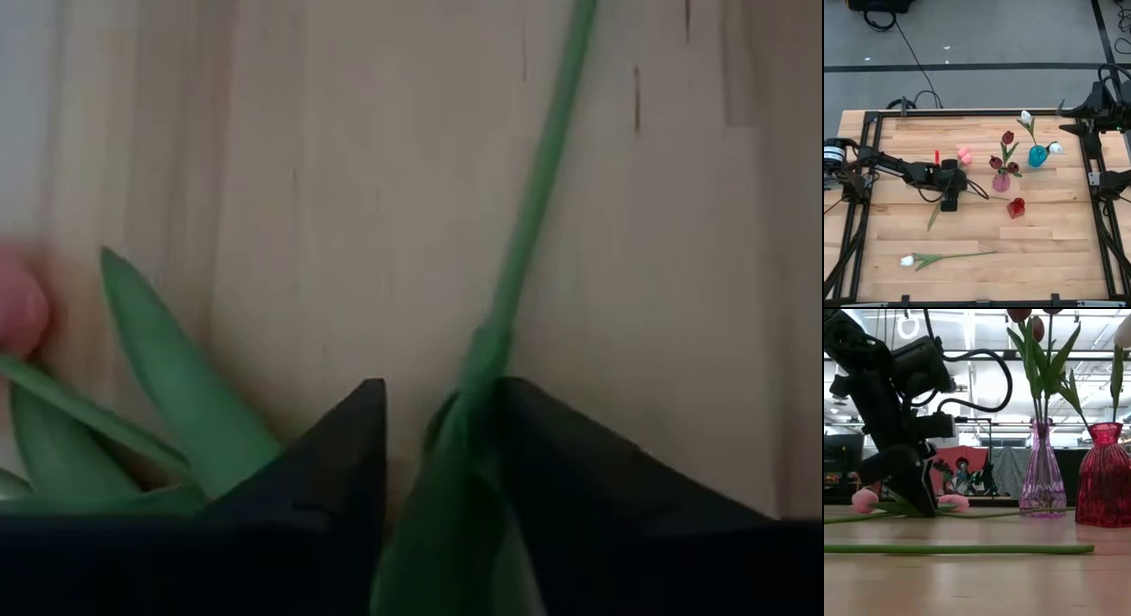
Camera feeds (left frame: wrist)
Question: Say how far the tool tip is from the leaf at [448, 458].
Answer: 1 cm.

